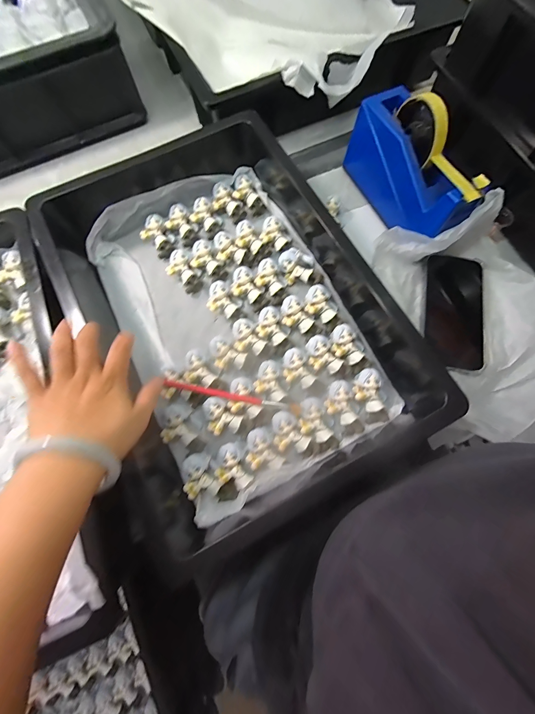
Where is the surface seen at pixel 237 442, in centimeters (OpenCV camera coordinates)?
(-3.6, 10.0, 33.2)

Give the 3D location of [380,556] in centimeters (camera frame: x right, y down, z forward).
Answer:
(6.8, 12.0, 17.1)

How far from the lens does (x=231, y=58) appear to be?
463 mm

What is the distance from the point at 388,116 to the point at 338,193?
0.378 ft

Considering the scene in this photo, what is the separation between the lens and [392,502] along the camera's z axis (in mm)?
198

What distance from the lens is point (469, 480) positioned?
0.195 metres

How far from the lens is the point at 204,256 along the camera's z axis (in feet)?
1.266

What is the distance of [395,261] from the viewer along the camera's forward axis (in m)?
0.385

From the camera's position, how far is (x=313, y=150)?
1.545 ft

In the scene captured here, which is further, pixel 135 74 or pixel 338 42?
pixel 135 74

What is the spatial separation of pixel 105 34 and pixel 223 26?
0.207 m

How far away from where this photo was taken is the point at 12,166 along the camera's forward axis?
445 mm

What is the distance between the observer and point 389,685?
0.387 feet

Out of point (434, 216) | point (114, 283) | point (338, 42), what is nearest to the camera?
point (434, 216)

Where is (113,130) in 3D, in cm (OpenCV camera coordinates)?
(-25.4, -37.4, 46.7)

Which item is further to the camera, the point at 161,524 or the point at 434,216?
the point at 434,216

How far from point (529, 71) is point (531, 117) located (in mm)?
49

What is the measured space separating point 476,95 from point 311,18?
356 millimetres

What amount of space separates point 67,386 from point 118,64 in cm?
48.0

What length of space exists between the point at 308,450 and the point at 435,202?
1.100 ft

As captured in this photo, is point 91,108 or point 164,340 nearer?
point 164,340

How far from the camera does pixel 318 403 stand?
0.330m

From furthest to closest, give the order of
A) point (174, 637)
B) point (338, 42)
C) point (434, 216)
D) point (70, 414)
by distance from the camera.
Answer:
point (174, 637) > point (338, 42) > point (434, 216) > point (70, 414)
